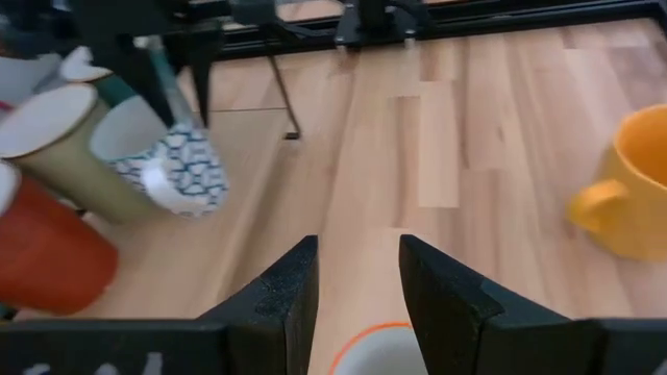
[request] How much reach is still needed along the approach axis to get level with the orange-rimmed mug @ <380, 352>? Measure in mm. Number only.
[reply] 53
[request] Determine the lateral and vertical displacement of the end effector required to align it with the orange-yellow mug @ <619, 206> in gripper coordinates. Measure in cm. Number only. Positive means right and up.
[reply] (19.5, -3.9)
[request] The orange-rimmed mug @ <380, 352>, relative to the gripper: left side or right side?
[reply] right
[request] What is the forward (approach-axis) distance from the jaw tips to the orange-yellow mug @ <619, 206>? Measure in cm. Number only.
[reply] 12.4
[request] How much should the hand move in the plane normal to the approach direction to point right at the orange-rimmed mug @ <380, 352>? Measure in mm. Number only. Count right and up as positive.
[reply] (18, -100)
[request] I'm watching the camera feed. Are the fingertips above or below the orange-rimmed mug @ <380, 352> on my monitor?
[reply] above
